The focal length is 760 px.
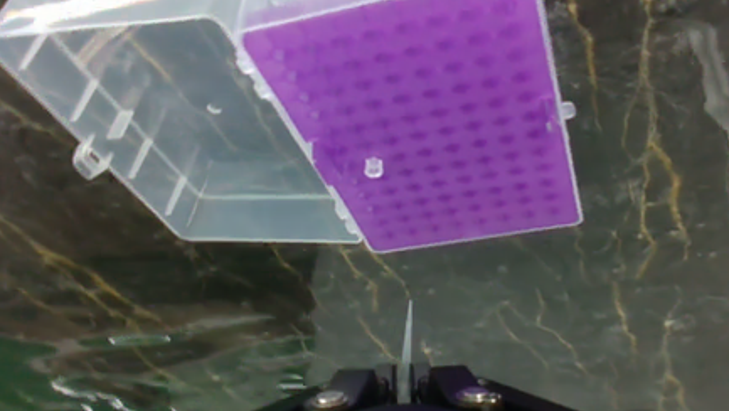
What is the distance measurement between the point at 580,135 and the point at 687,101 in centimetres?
4.3

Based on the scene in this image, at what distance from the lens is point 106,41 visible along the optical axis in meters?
0.268

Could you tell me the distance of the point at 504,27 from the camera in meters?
0.199

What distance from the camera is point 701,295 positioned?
0.416 metres

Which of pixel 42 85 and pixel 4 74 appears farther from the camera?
pixel 4 74

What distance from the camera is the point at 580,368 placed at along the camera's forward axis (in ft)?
1.659

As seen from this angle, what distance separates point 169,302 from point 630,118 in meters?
0.273

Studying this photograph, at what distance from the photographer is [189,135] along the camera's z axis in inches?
12.28

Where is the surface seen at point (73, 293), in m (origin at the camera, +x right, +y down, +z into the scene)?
(-0.158, 0.048, 0.431)

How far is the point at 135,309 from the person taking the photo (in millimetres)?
446

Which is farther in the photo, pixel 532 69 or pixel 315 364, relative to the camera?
pixel 315 364

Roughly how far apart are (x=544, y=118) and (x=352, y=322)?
254 mm

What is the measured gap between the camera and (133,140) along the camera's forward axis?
0.998ft

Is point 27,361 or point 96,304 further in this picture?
point 27,361

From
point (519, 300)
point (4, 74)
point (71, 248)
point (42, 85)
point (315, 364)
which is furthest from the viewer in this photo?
point (315, 364)

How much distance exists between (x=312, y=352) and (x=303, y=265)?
0.369 ft

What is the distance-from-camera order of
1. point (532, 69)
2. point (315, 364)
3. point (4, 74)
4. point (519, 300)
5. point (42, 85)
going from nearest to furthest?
point (532, 69)
point (42, 85)
point (4, 74)
point (519, 300)
point (315, 364)

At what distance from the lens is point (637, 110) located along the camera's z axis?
291 mm

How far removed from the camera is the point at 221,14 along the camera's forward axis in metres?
0.212

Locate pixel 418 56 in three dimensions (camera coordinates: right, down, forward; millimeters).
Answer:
(15, -41, 209)

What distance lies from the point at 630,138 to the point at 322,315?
21.6 cm

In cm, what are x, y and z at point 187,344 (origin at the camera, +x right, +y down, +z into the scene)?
(-10.9, 8.5, 48.5)

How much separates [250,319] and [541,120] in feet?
0.896
